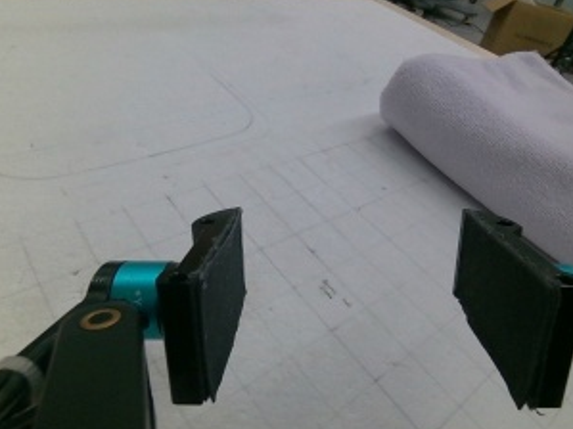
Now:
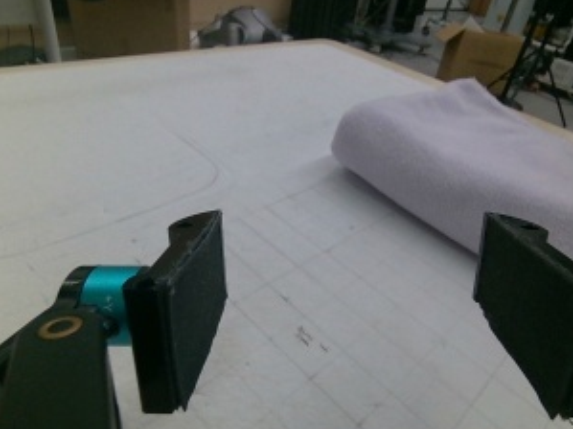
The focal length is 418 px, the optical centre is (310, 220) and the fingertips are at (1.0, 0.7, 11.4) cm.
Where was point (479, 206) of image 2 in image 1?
[525, 178]
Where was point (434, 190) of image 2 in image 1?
[478, 158]
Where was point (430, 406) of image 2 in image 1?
[447, 372]
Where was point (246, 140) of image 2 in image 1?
[283, 90]
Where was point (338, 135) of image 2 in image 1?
[387, 92]
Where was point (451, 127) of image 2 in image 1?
[508, 99]
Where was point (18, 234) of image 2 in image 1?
[52, 158]
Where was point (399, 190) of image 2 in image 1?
[441, 155]
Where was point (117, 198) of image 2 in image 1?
[151, 133]
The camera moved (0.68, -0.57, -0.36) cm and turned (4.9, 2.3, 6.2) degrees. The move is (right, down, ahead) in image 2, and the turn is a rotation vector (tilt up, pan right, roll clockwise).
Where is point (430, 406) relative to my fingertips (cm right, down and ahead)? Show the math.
In image 1: (447, 372)
Lens distortion: small
Without the rotation = (447, 372) rotated by (-4.9, -2.3, -6.2) degrees = (451, 396)
Shift in x = 451 - 430 = 21 px
Pixels from centre = 451 - 310 = 141 px
Depth = (focal length * move right - pixels from centre * move ahead) / shift = (418 * 0.68 - 141 * (-0.36)) / 21 = (284.24 - (-50.76)) / 21 = 335 / 21 = 16.0 cm
Right of the camera = (x - centre x) * depth / focal length = (430 - 310) * 16.0 / 418 = 4.6 cm
Down from the camera = (y - centre y) * depth / focal length = (406 - 220) * 16.0 / 418 = 7.1 cm
Offset = (right, down, depth) - fingertips = (4.6, 7.1, 16.0) - (1.0, 0.7, 11.4) = (3.6, 6.4, 4.6) cm
Between the fingers? no
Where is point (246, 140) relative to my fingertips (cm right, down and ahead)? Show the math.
In image 1: (283, 90)
Lens distortion: small
Without the rotation = (283, 90) rotated by (-4.9, -2.3, -6.2) degrees = (255, 132)
Shift in x = 255 - 246 = 9 px, too small to triangulate
Depth ~ 30.6 cm
Right of the camera = (x - centre x) * depth / focal length = (246 - 310) * 30.6 / 418 = -4.7 cm
Down from the camera = (y - centre y) * depth / focal length = (140 - 220) * 30.6 / 418 = -5.9 cm
Offset = (right, down, depth) - fingertips = (-4.7, -5.9, 30.6) - (1.0, 0.7, 11.4) = (-5.7, -6.6, 19.2) cm
Between the fingers? no
